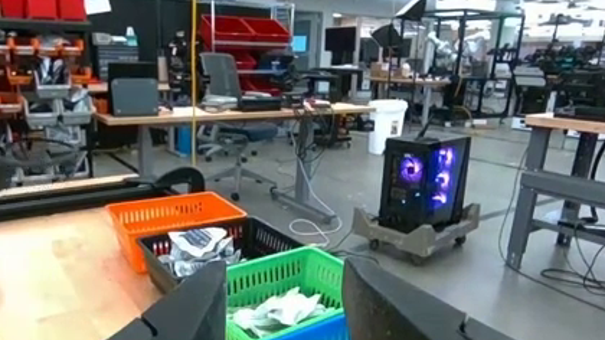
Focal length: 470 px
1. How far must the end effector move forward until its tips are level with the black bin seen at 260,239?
Roughly 40.8 centimeters
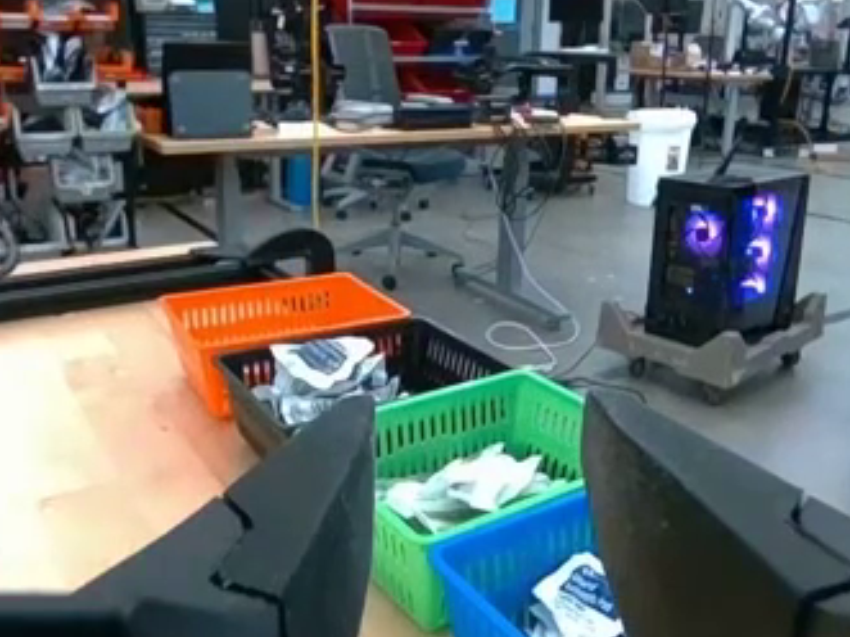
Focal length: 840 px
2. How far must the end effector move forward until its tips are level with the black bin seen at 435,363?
Roughly 40.6 centimeters
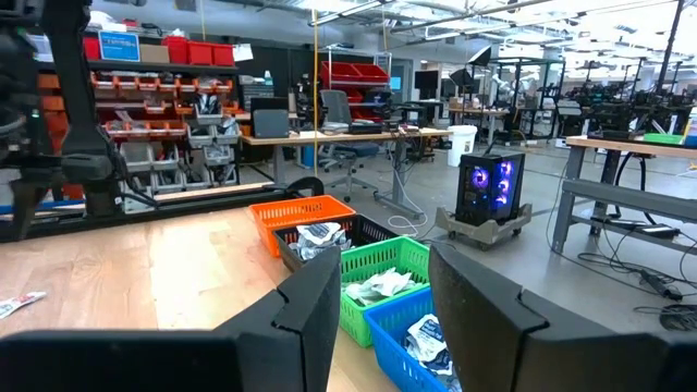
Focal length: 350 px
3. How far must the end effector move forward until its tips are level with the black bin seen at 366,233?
Roughly 40.5 centimeters
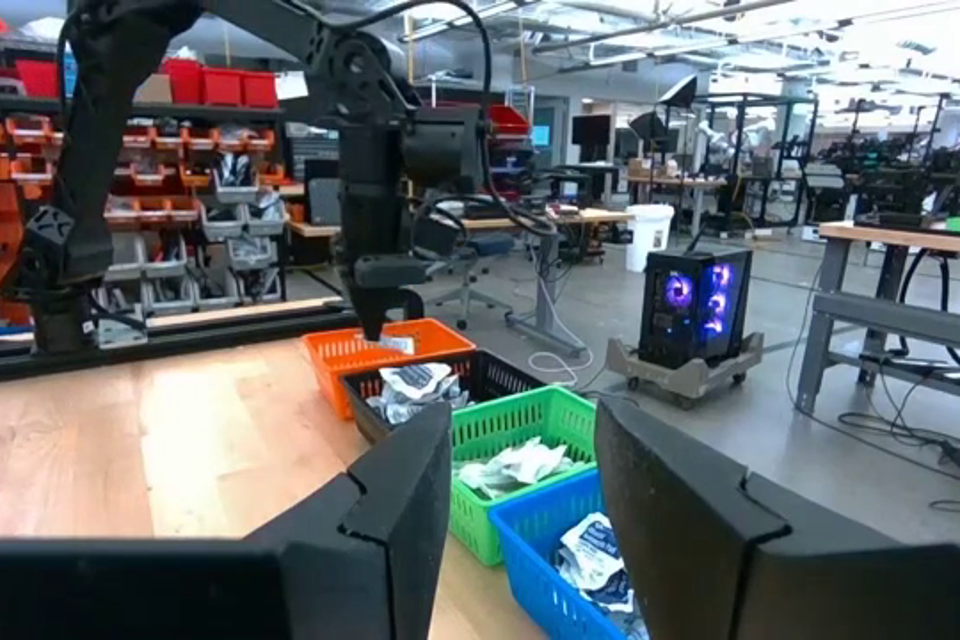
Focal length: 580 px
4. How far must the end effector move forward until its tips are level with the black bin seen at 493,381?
Roughly 40.5 centimeters
